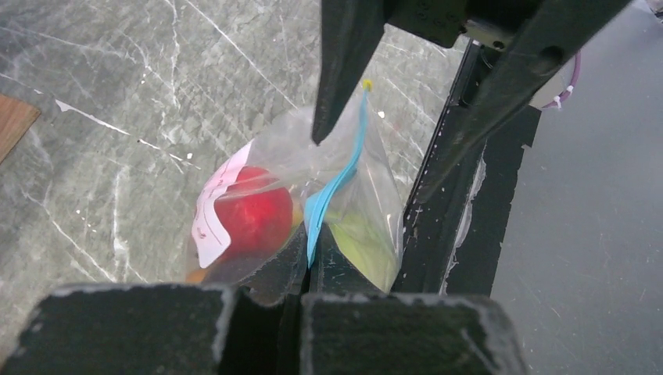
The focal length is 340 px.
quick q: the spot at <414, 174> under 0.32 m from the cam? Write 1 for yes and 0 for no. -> 0
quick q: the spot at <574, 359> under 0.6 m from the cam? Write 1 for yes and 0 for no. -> 1
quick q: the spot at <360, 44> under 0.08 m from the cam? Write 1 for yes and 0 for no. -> 0
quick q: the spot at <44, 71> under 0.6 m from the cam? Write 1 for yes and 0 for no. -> 1
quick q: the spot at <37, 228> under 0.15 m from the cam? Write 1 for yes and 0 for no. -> 0
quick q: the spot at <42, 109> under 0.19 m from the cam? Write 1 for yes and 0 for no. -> 0
